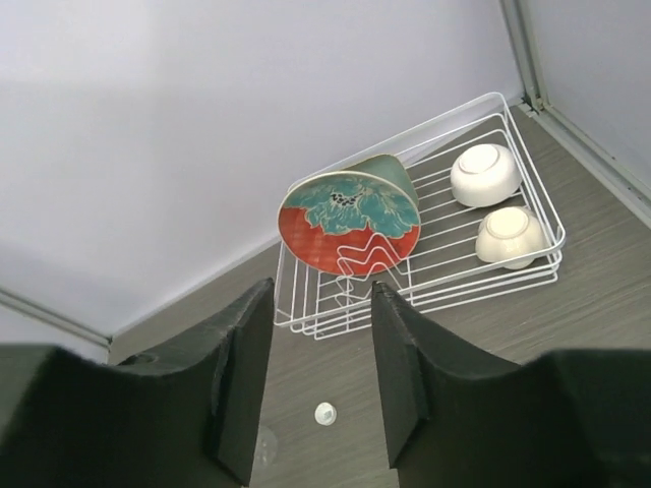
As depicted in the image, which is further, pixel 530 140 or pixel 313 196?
pixel 530 140

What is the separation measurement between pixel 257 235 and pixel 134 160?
298 mm

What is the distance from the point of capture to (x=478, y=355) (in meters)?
0.081

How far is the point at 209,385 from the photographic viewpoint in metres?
0.070

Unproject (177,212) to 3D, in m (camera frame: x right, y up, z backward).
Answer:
(-0.316, 0.065, -0.840)

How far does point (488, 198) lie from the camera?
1.981ft

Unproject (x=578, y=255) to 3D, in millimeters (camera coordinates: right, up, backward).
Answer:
(328, -16, -516)

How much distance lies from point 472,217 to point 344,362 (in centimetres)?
30.6

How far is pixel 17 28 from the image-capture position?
58.3 cm

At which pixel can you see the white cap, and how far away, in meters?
(324, 413), 0.581 meters

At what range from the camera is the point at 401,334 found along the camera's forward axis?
0.094 meters

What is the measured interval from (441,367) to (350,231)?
1.849 ft

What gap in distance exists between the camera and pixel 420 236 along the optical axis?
67.0 centimetres

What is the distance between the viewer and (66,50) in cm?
61.0

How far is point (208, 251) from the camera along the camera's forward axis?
926 mm

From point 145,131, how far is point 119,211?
0.202 m

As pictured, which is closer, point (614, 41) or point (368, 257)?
point (614, 41)
